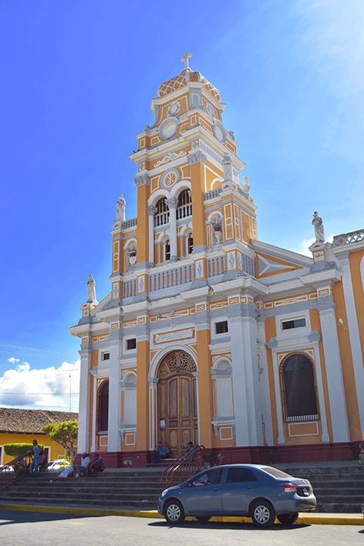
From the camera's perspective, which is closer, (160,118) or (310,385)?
(310,385)

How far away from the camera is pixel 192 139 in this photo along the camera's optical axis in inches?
904

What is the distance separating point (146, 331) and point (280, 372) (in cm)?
600

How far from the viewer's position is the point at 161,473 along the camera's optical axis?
54.4 ft

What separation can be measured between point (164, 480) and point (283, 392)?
570 cm

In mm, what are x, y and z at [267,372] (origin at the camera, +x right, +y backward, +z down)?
(3273, -19203, 3807)

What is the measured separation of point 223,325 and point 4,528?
36.1ft

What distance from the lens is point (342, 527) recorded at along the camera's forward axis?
32.0 ft

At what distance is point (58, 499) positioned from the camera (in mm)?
16125

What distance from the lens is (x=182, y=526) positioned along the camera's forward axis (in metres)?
10.8

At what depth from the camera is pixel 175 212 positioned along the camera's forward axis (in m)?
23.0

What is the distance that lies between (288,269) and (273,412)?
5556mm

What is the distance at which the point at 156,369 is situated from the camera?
21.1m

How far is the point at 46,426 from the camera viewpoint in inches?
1567

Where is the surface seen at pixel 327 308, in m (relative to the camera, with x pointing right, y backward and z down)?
(5.27, -18.12, 1.27)

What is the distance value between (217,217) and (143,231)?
375 cm

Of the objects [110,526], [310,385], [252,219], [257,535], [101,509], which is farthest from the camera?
[252,219]

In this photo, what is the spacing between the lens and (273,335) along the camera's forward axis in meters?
19.5

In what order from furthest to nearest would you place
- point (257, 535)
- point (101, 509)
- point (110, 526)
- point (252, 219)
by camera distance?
point (252, 219) > point (101, 509) > point (110, 526) > point (257, 535)

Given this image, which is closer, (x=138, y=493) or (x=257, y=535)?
(x=257, y=535)

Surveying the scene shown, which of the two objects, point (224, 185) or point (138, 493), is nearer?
point (138, 493)

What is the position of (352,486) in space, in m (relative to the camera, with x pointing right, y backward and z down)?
(4.37, -12.78, 5.45)

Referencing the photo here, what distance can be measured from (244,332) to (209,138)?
975cm
